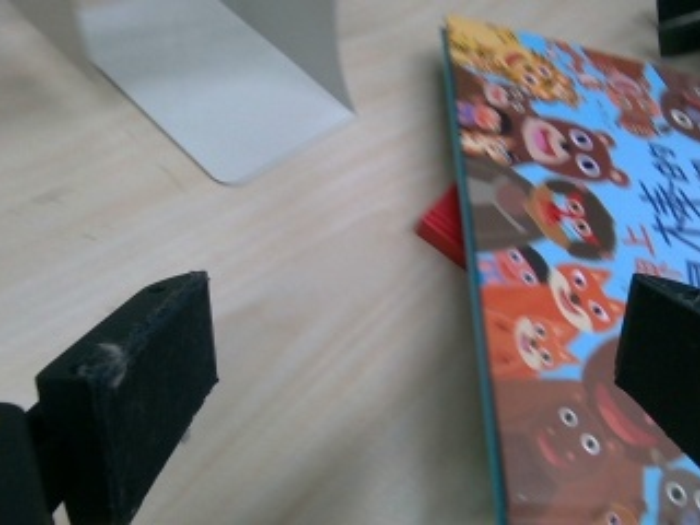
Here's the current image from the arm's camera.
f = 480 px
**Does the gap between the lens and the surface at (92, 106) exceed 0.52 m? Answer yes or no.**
no

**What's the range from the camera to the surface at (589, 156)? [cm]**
around 22.4 cm

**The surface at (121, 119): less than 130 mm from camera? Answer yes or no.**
no

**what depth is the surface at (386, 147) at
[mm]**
around 246 mm

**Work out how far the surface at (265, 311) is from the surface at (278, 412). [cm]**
around 3.9 cm

